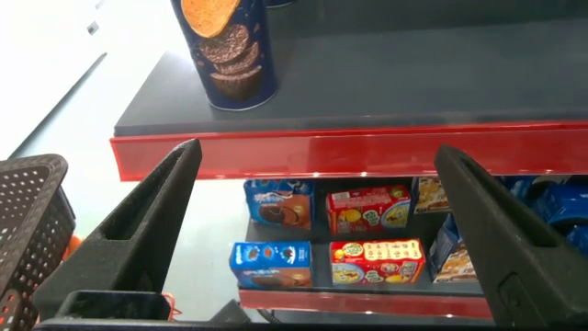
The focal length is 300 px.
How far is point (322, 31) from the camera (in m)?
0.320
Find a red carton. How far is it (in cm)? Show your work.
Position in the image: (364, 210)
Edges: (328, 214), (409, 205)
Size in the image = √((409 − 328)² + (214 − 205)²) = 81 px
Real size ≈ 14.9 cm
Depth = focal length × real size / size in the image = 300 × 14.9 / 81 = 55.2 cm
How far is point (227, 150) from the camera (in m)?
0.249
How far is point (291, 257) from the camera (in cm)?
49.2
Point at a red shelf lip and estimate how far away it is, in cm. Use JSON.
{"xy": [517, 147], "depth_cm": 22.1}
